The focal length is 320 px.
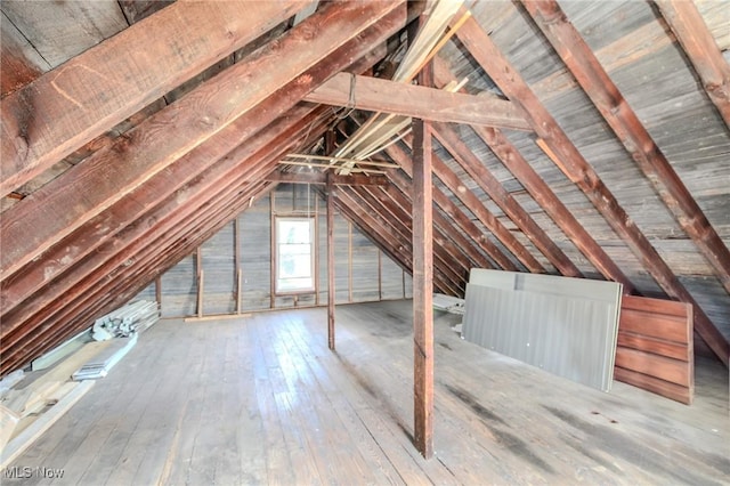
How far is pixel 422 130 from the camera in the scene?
2.19m

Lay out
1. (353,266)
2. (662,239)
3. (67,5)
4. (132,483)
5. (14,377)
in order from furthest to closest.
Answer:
(353,266) → (14,377) → (662,239) → (132,483) → (67,5)

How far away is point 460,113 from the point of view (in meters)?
2.13

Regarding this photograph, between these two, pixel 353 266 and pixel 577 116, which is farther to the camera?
pixel 353 266

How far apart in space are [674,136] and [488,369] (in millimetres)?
2699

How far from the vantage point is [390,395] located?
3.00 metres

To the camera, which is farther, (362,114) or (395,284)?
(395,284)

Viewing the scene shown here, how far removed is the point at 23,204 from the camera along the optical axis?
0.88 metres

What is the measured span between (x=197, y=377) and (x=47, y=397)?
3.95ft

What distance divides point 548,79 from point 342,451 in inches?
108

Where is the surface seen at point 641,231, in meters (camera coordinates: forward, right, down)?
(2.62, 2.23, -0.10)

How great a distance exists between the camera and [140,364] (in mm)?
3787

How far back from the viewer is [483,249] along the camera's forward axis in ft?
14.3

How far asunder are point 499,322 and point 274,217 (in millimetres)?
4667

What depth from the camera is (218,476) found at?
197cm

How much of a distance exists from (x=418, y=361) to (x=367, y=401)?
0.95m

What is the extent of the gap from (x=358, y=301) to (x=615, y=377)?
490 centimetres

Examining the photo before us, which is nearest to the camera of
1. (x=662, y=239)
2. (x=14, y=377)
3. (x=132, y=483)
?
(x=132, y=483)

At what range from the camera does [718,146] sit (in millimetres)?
1801

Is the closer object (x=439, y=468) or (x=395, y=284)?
(x=439, y=468)

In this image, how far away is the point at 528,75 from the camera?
2053 mm

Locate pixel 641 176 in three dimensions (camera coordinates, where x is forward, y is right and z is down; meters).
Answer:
(2.20, 1.88, -0.45)

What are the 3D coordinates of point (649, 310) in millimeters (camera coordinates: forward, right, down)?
(3082, 2707, 645)
